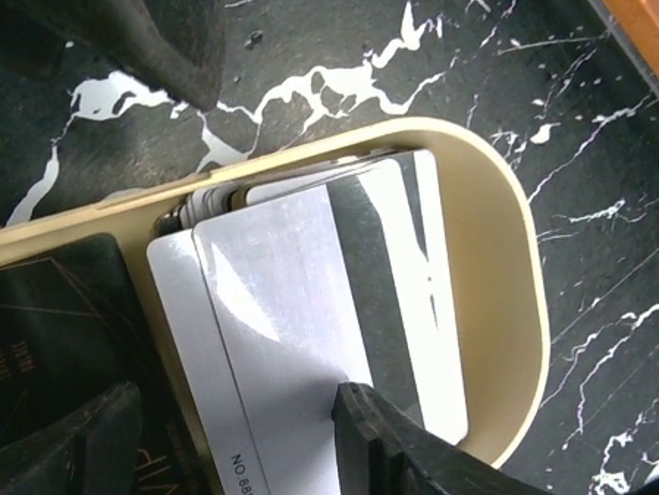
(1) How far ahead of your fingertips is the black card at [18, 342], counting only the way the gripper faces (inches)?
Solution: 0.4 inches.
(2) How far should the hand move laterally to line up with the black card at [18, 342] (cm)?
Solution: Left: 5.6 centimeters.
